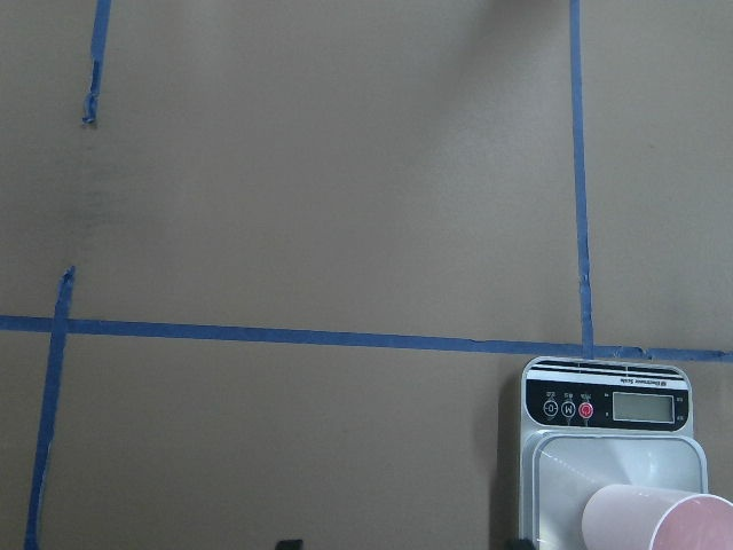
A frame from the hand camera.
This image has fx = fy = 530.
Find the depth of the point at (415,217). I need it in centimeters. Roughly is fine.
43cm

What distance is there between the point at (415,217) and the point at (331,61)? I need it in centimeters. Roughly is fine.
14cm

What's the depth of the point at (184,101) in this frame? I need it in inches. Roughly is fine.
16in

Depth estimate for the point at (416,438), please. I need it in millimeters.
398mm

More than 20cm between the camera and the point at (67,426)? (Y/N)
Y

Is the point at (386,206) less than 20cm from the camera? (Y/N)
N

